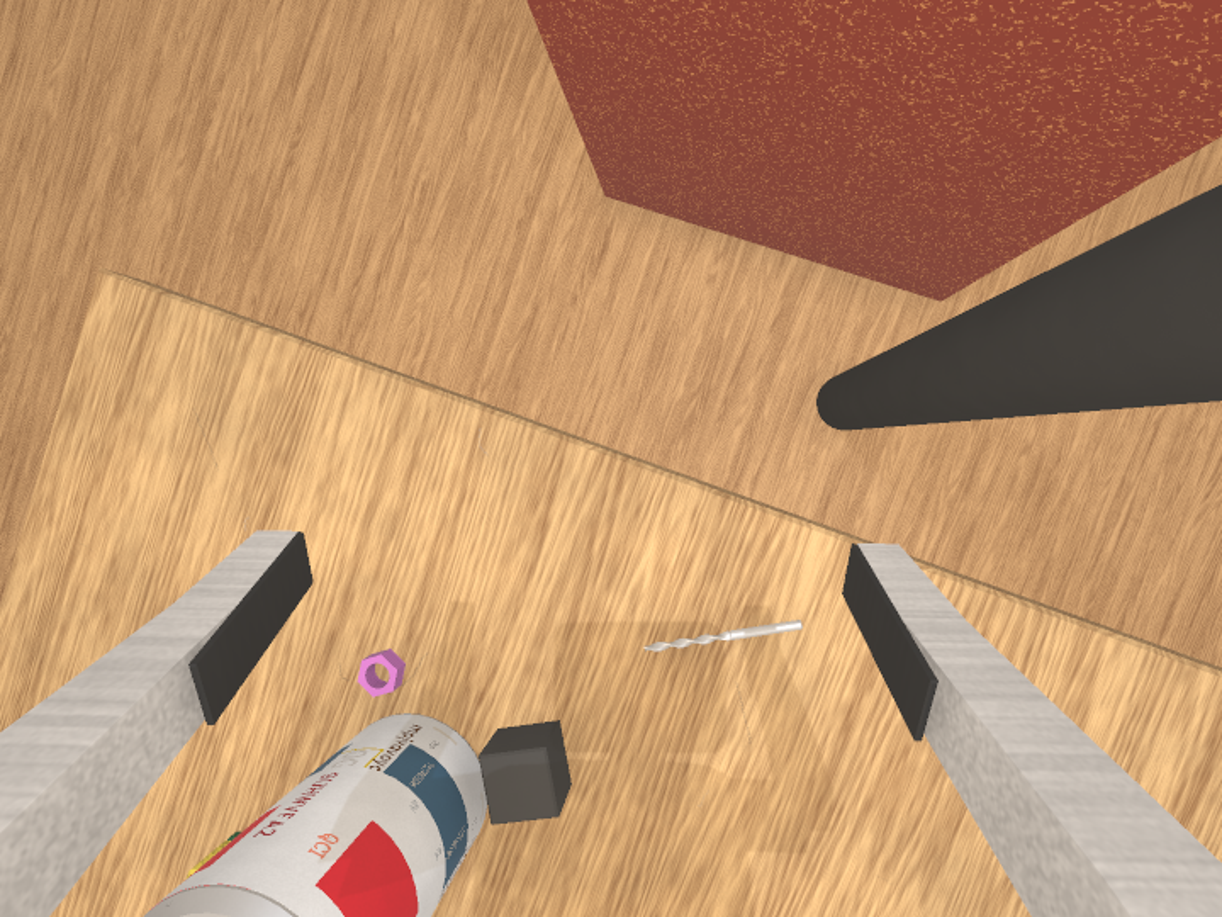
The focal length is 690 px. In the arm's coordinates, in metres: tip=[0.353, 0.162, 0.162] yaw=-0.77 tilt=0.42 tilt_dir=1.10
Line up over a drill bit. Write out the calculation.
Drill bit: pixel (730, 635)
Where the gripper would land: (652, 490)
Gap right in the picture ≈ 0.033 m
Gap up in the picture ≈ -0.056 m
Picture right, in the arm's axes = (cos(yaw), sin(yaw)) = (cos(-0.77), sin(-0.77)) = (0.718, -0.696)
Picture up, in the arm's axes = (-sin(yaw), cos(yaw)) = (0.696, 0.718)
Move = gap right · picture right + gap up · picture up = 0.033 · (0.718, -0.696) + (-0.056) · (0.696, 0.718) = (-0.015, -0.063) m
New position = tip + move = (0.353, 0.162) + (-0.015, -0.063) = (0.338, 0.099) m
Length of the move = √((-0.015)² + (-0.063)²) = 0.065 m
Already lined up (within 0.02 m)? 0.065 ≥ 0.02, so no
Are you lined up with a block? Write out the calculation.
Block: pixel (525, 773)
Where the gripper would land: (652, 490)
Gap right in the picture ≈ -0.043 m
Gap up in the picture ≈ -0.107 m
Picture right, in the arm's axes = (cos(yaw), sin(yaw)) = (cos(-0.77), sin(-0.77)) = (0.718, -0.696)
Picture up, in the arm's axes = (-sin(yaw), cos(yaw)) = (0.696, 0.718)
Move = gap right · picture right + gap up · picture up = -0.043 · (0.718, -0.696) + (-0.107) · (0.696, 0.718) = (-0.105, -0.047) m
New position = tip + move = (0.353, 0.162) + (-0.105, -0.047) = (0.248, 0.115) m
Length of the move = √((-0.105)² + (-0.047)²) = 0.115 m
Lined up (within 0.02 m)? 0.115 ≥ 0.02, so no
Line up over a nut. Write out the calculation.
Nut: pixel (372, 678)
Where the gripper would land: (652, 490)
Gap right in the picture ≈ -0.116 m
Gap up in the picture ≈ -0.083 m
Picture right, in the arm's axes = (cos(yaw), sin(yaw)) = (cos(-0.77), sin(-0.77)) = (0.718, -0.696)
Picture up, in the arm's axes = (-sin(yaw), cos(yaw)) = (0.696, 0.718)
Move = gap right · picture right + gap up · picture up = -0.116 · (0.718, -0.696) + (-0.083) · (0.696, 0.718) = (-0.141, 0.021) m
New position = tip + move = (0.353, 0.162) + (-0.141, 0.021) = (0.212, 0.183) m
Length of the move = √((-0.141)² + 0.021²) = 0.143 m
Already lined up (within 0.02 m)? 0.143 ≥ 0.02, so no
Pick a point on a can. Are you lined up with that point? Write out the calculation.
Can: pixel (352, 832)
Where the gripper would land: (652, 490)
Gap right in the picture ≈ -0.082 m
Gap up in the picture ≈ -0.101 m
Picture right, in the arm's axes = (cos(yaw), sin(yaw)) = (cos(-0.77), sin(-0.77)) = (0.718, -0.696)
Picture up, in the arm's axes = (-sin(yaw), cos(yaw)) = (0.696, 0.718)
Move = gap right · picture right + gap up · picture up = -0.082 · (0.718, -0.696) + (-0.101) · (0.696, 0.718) = (-0.129, -0.015) m
New position = tip + move = (0.353, 0.162) + (-0.129, -0.015) = (0.224, 0.147) m
Length of the move = √((-0.129)² + (-0.015)²) = 0.130 m
Lined up (within 0.02 m)? 0.130 ≥ 0.02, so no
